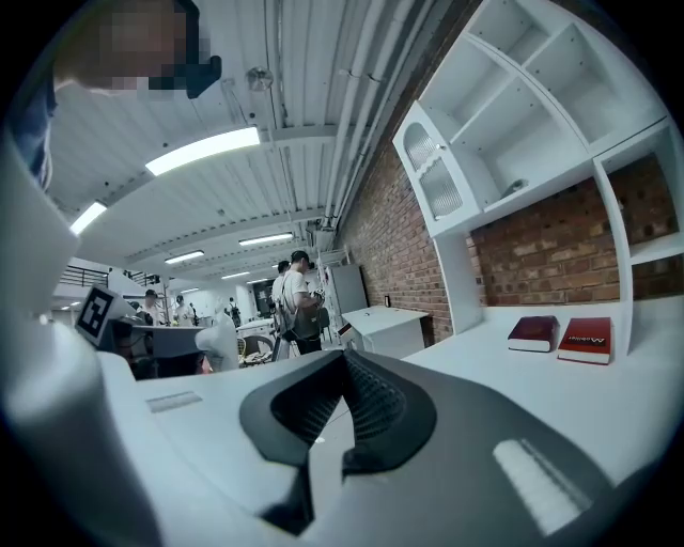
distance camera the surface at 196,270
approx. 3345 millimeters
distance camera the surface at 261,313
approx. 3472 millimeters
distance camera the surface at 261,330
approx. 2432 millimeters
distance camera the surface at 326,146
approx. 1725 millimeters
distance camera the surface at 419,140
approx. 609 millimeters
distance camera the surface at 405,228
approx. 1373 millimeters
